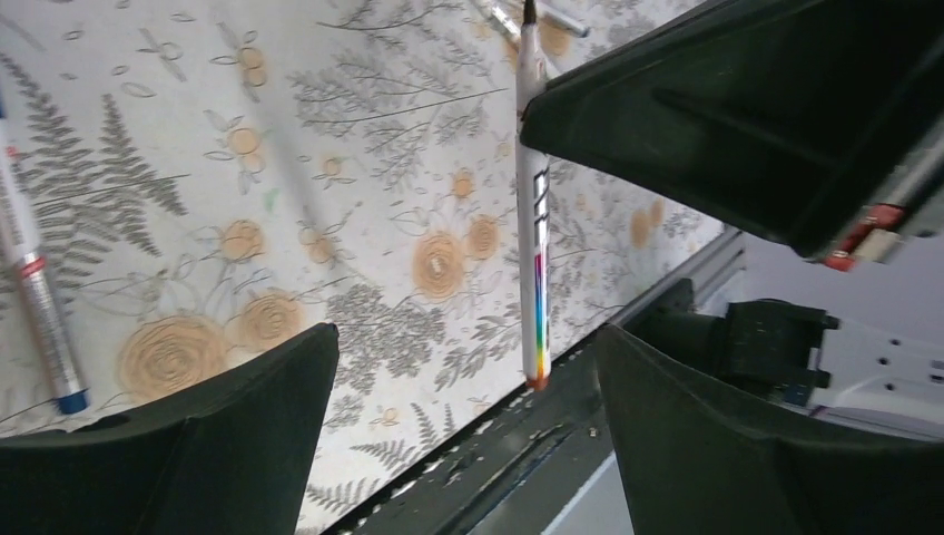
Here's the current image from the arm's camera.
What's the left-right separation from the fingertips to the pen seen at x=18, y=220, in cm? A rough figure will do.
left 15 cm
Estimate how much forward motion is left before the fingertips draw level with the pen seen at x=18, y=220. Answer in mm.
32 mm
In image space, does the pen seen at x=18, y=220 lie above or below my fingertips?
above
